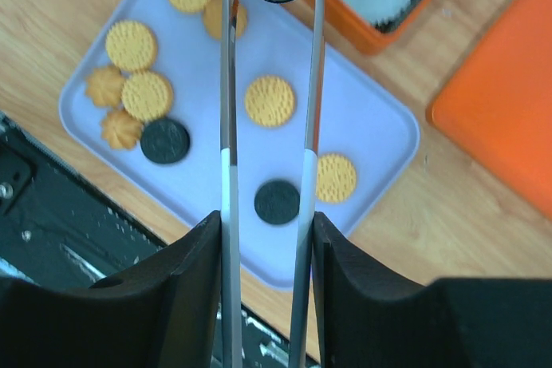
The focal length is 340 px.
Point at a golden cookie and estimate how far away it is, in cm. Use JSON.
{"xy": [132, 48], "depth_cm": 32.3}
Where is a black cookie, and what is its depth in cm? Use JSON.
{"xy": [277, 196], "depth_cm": 33.7}
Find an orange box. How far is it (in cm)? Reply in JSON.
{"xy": [368, 40], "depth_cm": 28.7}
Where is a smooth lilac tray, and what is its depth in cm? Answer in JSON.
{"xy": [368, 124], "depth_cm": 33.4}
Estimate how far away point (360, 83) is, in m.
0.329
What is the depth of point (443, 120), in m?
0.330
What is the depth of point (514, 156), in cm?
33.4
